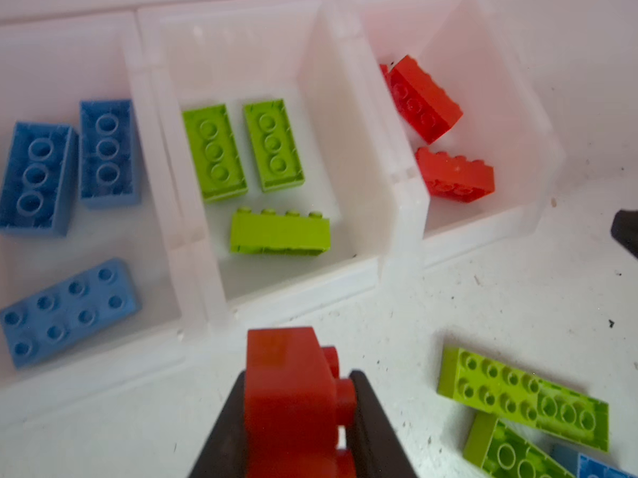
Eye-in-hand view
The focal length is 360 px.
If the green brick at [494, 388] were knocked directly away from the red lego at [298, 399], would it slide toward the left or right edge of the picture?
right
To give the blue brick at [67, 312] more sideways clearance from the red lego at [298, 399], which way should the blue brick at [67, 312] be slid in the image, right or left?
left
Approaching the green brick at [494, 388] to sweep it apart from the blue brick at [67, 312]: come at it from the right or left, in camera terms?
left
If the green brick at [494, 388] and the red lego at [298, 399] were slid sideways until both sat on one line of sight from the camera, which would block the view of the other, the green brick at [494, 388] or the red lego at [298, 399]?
the red lego
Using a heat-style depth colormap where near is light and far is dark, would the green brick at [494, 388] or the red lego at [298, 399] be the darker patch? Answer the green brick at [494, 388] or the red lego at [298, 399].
the green brick
